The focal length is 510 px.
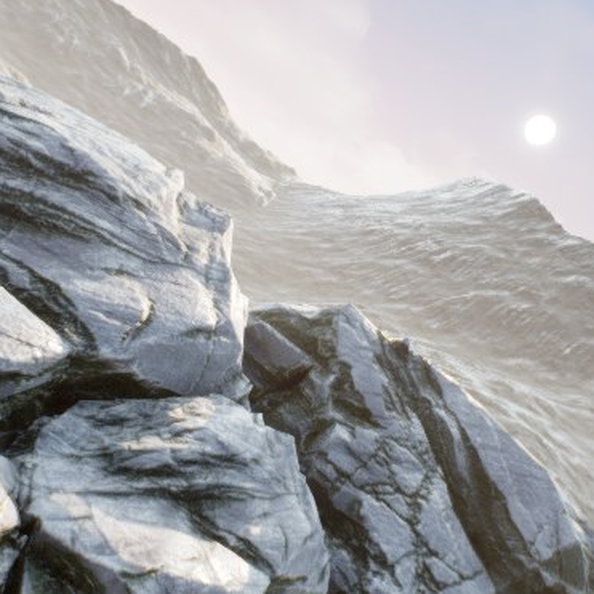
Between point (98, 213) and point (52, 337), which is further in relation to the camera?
point (98, 213)

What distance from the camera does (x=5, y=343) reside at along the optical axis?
10.3 meters

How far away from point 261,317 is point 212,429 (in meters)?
11.4

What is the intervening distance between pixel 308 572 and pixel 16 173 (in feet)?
42.1

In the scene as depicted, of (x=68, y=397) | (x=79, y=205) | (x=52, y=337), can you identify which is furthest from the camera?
(x=79, y=205)

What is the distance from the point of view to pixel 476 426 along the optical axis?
19259 millimetres

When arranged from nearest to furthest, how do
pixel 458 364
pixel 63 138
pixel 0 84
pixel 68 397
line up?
1. pixel 68 397
2. pixel 63 138
3. pixel 0 84
4. pixel 458 364

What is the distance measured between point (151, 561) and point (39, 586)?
67.4 inches

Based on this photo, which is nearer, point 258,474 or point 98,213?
point 258,474

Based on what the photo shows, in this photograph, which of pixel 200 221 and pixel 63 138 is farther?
pixel 200 221

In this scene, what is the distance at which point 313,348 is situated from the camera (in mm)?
20536

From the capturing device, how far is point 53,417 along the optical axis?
12.5m

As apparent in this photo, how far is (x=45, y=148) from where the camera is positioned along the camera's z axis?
15.5m

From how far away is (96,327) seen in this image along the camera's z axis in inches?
487

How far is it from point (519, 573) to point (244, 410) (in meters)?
10.0

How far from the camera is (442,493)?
16447 mm

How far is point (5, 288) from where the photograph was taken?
12322 millimetres

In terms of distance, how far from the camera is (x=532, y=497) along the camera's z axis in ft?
59.7

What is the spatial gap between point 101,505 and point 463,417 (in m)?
13.3

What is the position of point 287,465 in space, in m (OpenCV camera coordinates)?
(-0.19, 4.32, 13.84)

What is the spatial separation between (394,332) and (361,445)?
58.6m

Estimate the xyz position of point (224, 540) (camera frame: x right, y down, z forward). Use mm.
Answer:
(-1429, 4963, 11182)

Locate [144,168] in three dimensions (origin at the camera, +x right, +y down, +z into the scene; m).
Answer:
(-5.50, -4.74, 18.82)
